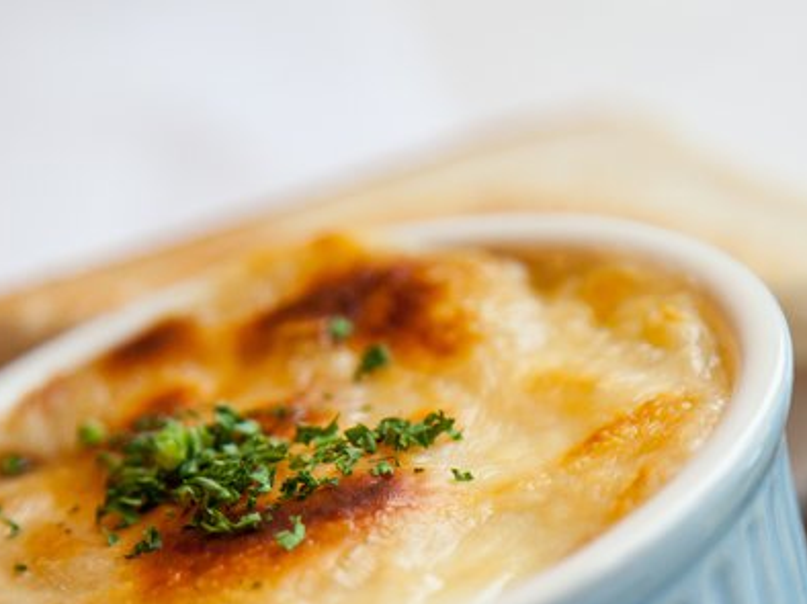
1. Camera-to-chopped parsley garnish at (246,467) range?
265 millimetres
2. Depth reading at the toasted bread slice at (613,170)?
404 millimetres
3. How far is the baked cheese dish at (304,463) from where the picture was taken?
263 millimetres
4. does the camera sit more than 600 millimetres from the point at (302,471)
no
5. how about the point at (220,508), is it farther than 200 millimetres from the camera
yes
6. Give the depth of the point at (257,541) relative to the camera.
253 millimetres
